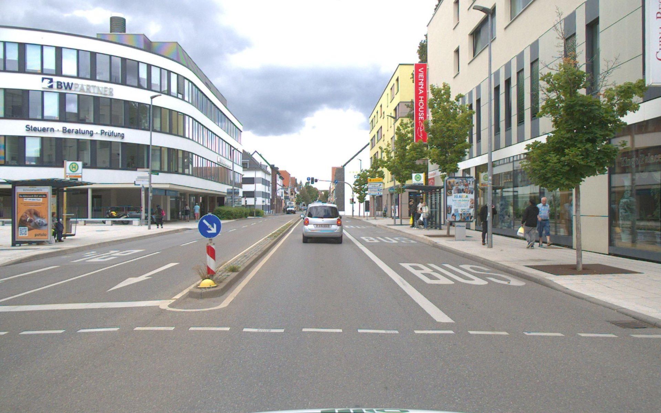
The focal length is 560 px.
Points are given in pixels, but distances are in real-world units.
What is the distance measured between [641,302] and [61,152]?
1878 inches

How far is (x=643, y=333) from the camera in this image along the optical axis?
7.10 meters

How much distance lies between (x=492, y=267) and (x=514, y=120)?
12082 mm

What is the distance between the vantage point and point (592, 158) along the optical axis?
12.8 meters

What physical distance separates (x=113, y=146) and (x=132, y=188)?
9.28m

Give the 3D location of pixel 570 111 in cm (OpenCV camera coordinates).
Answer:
(554, -207, 1315)

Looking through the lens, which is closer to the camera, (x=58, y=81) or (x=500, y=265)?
(x=500, y=265)

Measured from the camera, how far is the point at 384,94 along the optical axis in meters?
73.2

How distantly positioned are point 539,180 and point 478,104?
1796 centimetres

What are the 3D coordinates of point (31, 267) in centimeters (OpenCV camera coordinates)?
(-828, 168, 1510)

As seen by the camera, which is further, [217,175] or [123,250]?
[217,175]

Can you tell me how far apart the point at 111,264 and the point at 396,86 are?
50817 mm

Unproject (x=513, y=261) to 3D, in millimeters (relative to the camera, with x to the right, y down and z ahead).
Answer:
(4783, 1485, 14932)

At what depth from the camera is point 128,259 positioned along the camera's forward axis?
16391mm

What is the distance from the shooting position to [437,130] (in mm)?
26009

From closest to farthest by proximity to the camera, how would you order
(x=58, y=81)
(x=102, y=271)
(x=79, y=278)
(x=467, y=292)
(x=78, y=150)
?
(x=467, y=292) → (x=79, y=278) → (x=102, y=271) → (x=58, y=81) → (x=78, y=150)

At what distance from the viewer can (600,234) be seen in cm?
1721

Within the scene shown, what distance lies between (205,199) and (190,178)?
11139 millimetres

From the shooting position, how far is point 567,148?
12.8 metres

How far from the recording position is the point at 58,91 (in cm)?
4692

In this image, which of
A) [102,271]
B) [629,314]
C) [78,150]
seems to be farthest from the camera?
[78,150]

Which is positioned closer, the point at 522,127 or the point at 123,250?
the point at 123,250

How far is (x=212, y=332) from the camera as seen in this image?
6628mm
